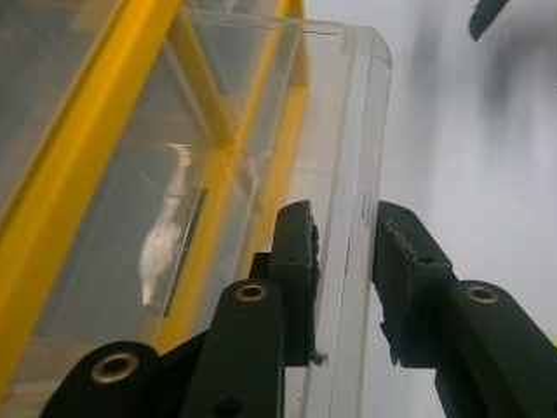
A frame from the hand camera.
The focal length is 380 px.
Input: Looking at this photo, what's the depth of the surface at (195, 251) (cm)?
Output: 17.8cm
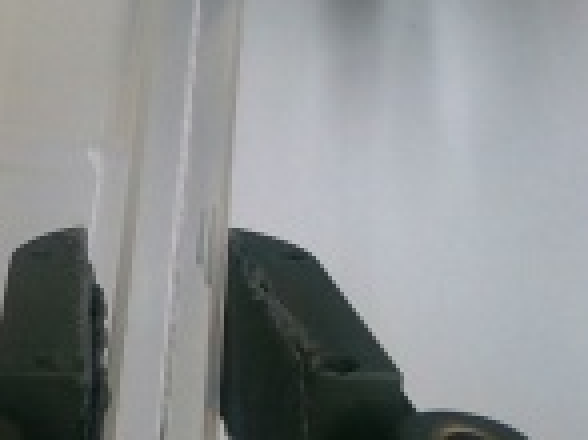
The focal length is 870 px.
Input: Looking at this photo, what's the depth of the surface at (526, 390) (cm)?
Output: 31.8cm
